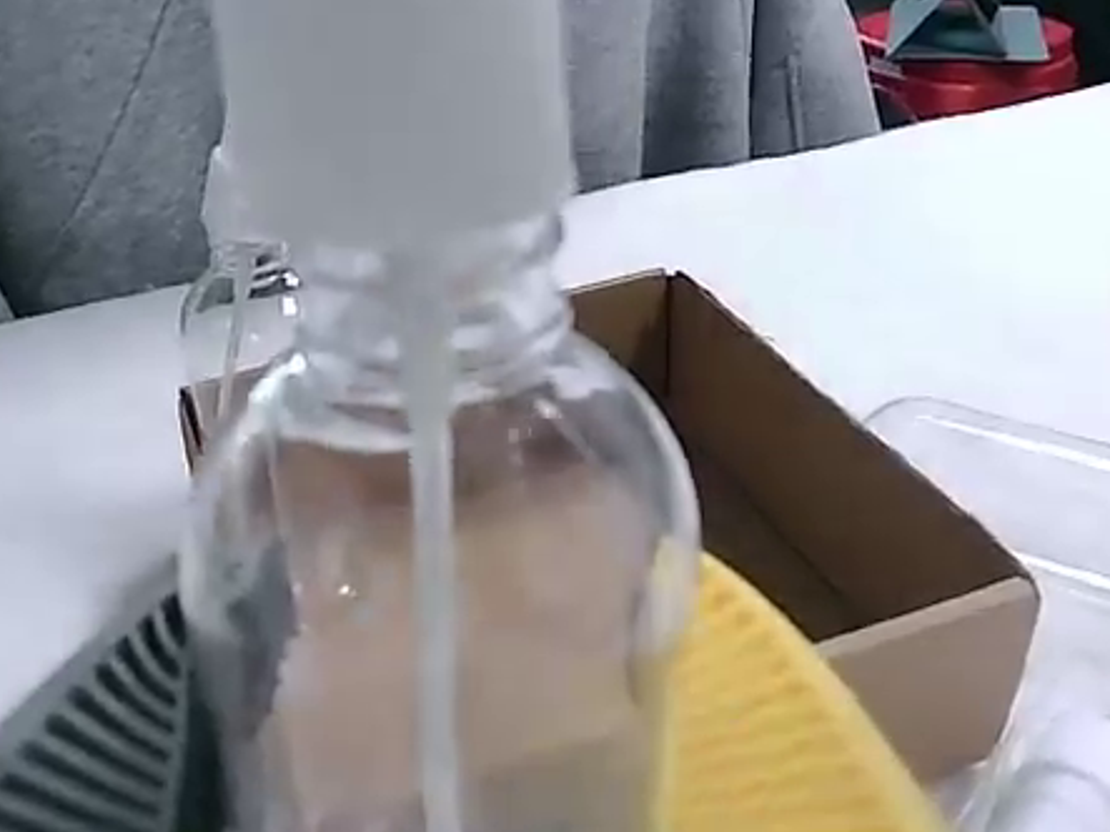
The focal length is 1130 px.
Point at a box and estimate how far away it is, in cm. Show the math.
Pixel: (855, 512)
Opposite edges: (615, 284), (1007, 713)
Size in the image = √((1007 − 615)² + (713 − 284)²) = 581 px
Actual size ≈ 15.1 cm
Distance from the camera = focal length × actual size ÷ size in the image = 1130 × 15.1 ÷ 581 = 29.4 cm
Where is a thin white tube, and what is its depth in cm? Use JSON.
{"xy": [427, 319], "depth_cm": 8.3}
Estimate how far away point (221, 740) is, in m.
0.097
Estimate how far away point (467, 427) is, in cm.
8.6
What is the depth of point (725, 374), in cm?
31.9
